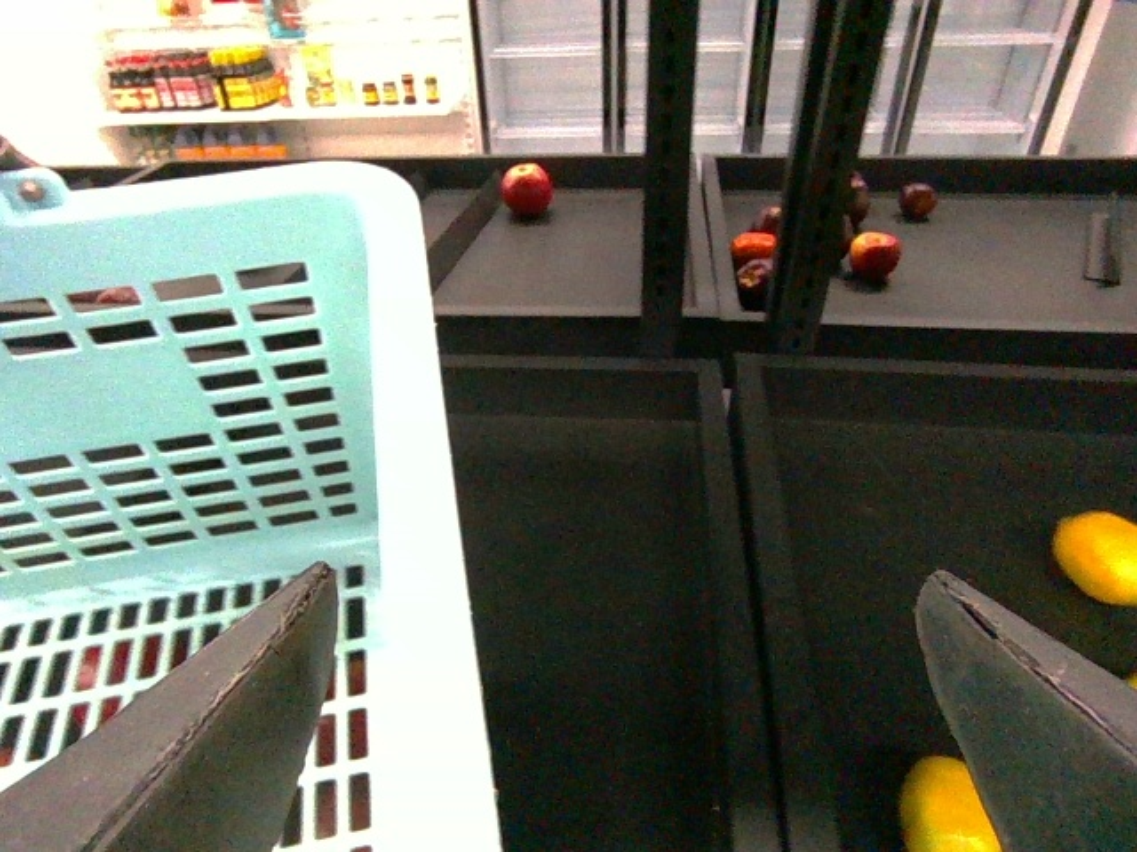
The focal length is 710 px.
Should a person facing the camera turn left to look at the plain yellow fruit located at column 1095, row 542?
Yes
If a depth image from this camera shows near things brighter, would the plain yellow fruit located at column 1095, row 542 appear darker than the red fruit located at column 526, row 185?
No
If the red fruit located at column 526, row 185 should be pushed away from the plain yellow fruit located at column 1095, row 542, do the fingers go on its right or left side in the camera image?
Right
